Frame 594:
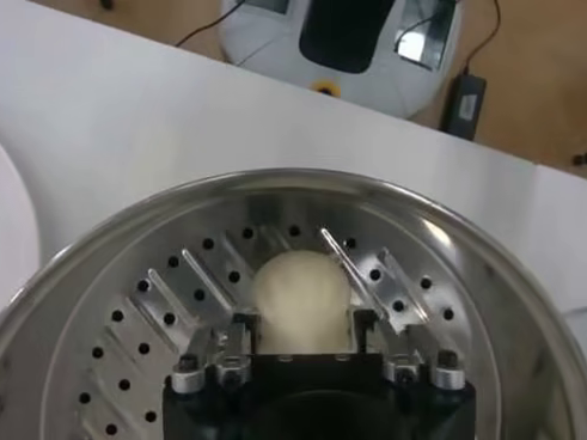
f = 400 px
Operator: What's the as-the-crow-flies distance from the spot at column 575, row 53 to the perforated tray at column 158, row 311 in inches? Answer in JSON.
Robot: {"result_in": 59.8}
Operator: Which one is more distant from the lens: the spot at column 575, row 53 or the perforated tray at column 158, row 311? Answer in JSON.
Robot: {"result": "spot at column 575, row 53"}
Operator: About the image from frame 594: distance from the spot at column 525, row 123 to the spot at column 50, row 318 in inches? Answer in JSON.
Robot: {"result_in": 54.0}
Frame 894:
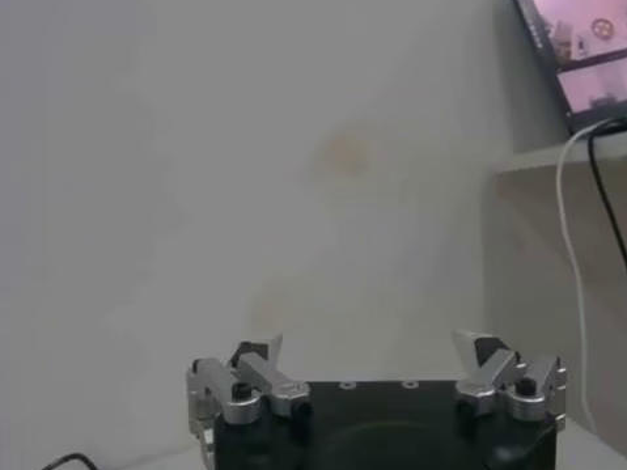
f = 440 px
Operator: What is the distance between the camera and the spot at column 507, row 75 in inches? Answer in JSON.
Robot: {"result_in": 23.3}
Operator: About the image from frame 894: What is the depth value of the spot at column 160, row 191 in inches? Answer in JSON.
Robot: {"result_in": 21.5}
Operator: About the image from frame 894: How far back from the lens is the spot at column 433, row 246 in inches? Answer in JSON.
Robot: {"result_in": 23.2}
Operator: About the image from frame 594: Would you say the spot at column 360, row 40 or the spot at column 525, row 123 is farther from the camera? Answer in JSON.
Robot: {"result": "spot at column 525, row 123"}
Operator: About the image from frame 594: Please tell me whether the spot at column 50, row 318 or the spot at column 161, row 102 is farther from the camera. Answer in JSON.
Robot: {"result": "spot at column 161, row 102"}
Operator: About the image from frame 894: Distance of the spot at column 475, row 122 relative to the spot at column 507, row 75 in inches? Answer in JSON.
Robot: {"result_in": 3.3}
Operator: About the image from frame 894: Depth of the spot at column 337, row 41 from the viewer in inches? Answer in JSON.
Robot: {"result_in": 22.3}
